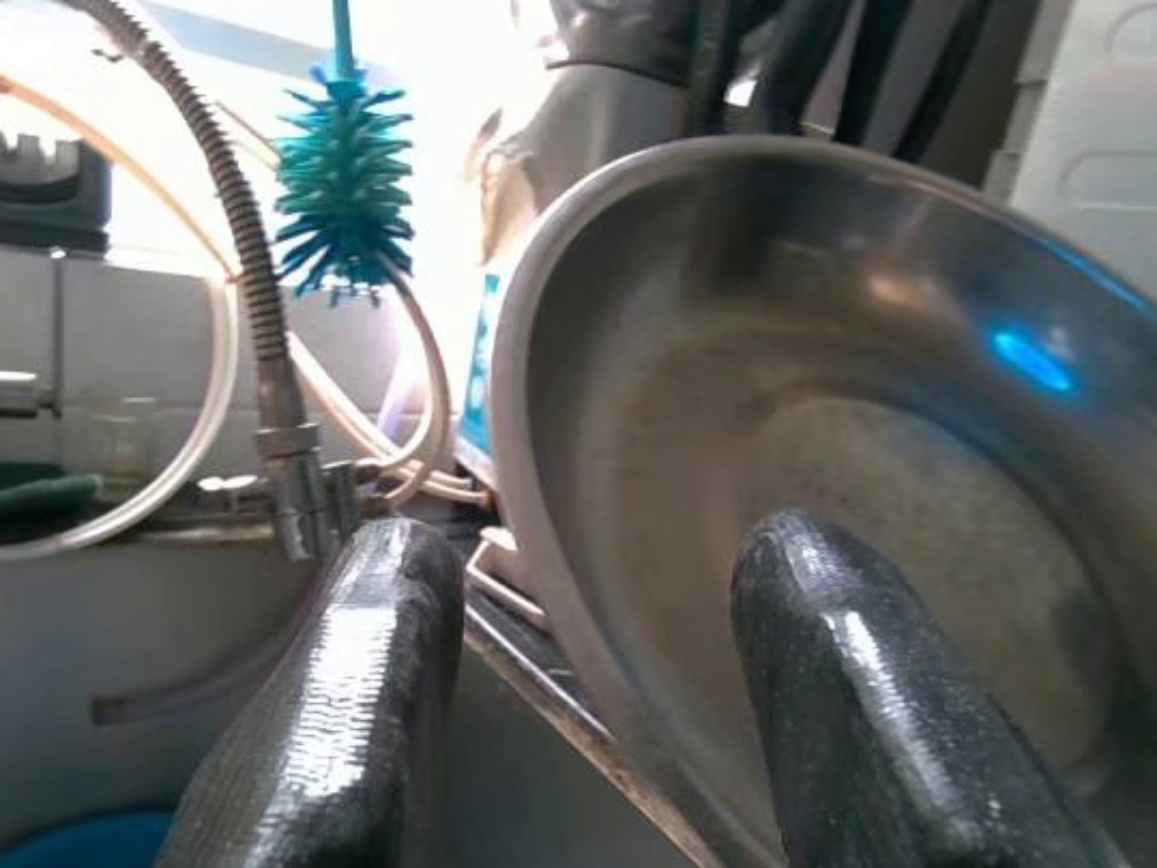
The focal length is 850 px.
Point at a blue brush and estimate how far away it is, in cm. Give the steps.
Location: (344, 172)
Opposite edges: (277, 148), (408, 148)
Apparent span = 408 - 277 = 131 px
Actual span ≈ 5.1 cm
Depth = focal length · actual span / apparent span = 850 · 5.1 / 131 = 33.1 cm
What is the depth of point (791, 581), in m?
0.085
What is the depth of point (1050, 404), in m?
0.201
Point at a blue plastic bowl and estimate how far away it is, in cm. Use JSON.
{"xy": [91, 864], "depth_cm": 46.3}
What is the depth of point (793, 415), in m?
0.187
